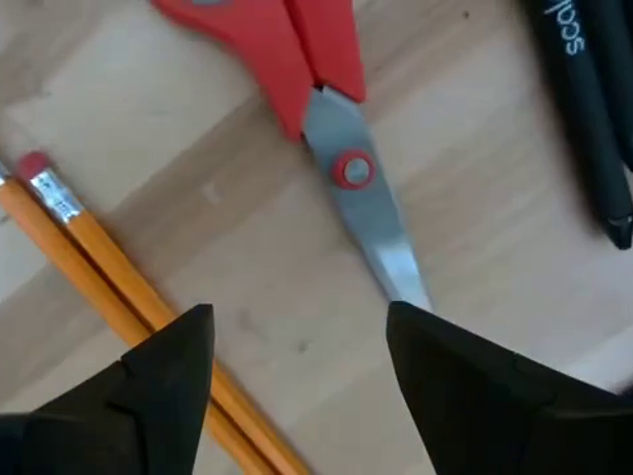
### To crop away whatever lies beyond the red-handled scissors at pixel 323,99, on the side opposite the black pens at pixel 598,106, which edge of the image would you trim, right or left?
left

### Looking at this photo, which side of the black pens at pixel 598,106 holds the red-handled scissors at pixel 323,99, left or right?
left

